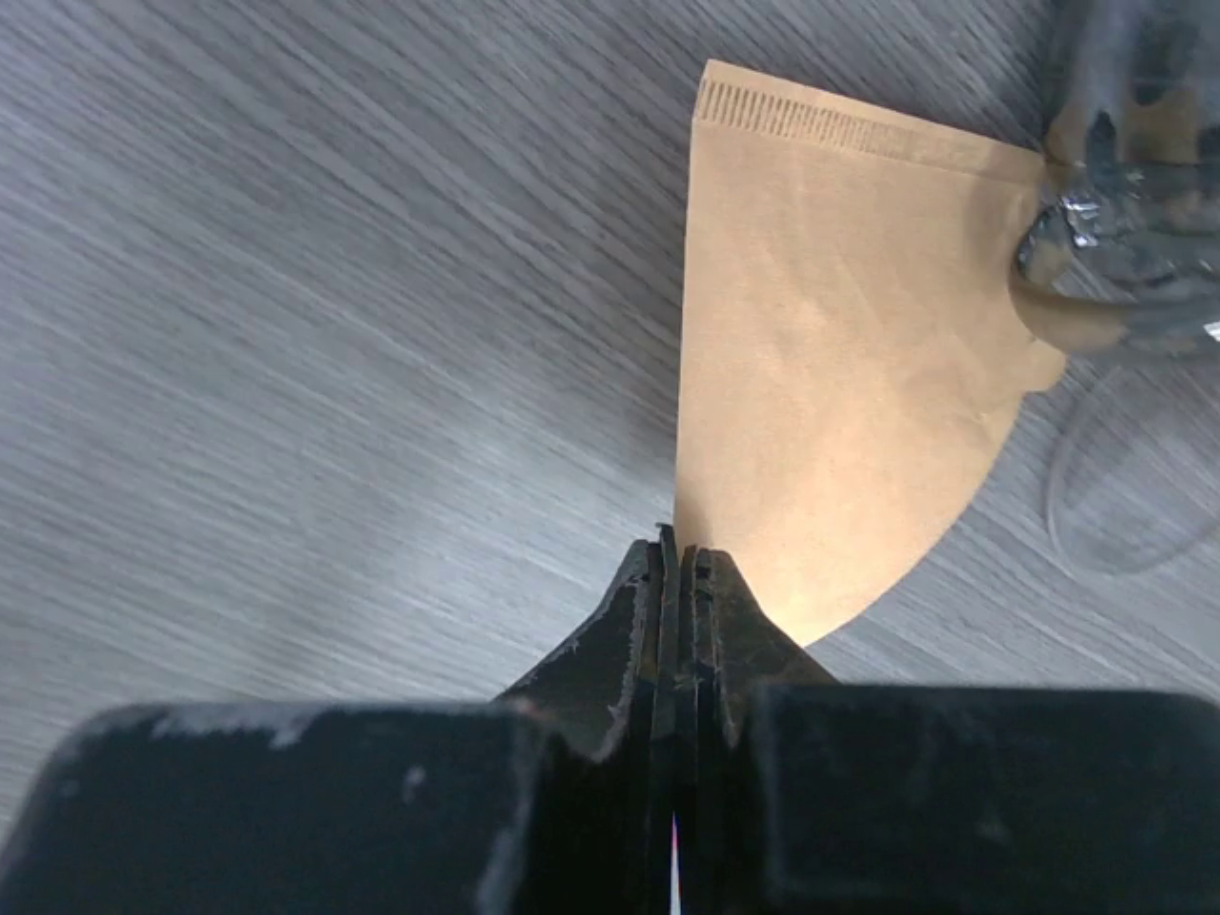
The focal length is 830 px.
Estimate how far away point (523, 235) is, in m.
0.18
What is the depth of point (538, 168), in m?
0.17
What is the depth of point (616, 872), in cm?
5.5
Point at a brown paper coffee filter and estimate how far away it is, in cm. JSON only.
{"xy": [862, 361], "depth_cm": 20.3}
